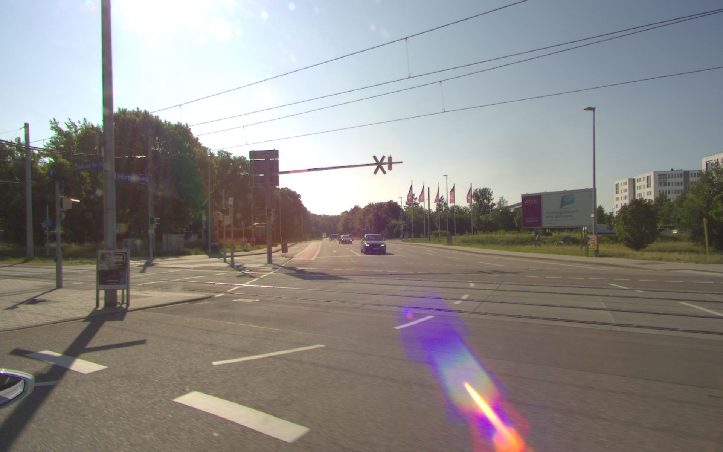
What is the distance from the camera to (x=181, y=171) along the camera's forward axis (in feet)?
166

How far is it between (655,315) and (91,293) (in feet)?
45.6

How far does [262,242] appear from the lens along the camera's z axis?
56.2 meters

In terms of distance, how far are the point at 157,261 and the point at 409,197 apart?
58.2m

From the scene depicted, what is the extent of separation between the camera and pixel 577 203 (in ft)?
136

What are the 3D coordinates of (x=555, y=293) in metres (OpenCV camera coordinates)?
(5.30, 1.61, 10.14)

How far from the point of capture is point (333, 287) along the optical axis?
38.8 ft

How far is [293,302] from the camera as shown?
932cm

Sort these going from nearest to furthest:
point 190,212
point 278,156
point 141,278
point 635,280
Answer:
point 635,280, point 141,278, point 278,156, point 190,212

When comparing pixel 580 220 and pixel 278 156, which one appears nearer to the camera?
pixel 278 156

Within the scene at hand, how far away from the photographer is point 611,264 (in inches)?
706

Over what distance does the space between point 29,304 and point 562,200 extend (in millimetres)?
46156

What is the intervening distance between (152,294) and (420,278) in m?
8.87

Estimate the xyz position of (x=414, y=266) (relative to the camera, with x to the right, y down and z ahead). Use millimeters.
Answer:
(2623, 1627, 18613)

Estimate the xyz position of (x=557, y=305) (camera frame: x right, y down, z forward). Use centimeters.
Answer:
(451, 161, 851)

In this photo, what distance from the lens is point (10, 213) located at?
46.5 metres

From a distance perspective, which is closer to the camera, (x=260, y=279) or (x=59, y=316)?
(x=59, y=316)

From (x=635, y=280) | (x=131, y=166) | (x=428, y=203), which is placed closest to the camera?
(x=635, y=280)

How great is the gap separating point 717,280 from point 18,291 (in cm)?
2232

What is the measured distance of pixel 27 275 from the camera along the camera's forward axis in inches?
674

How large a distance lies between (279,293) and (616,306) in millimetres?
8440

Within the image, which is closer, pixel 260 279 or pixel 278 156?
pixel 260 279

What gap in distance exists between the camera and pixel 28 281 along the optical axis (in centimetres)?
1406
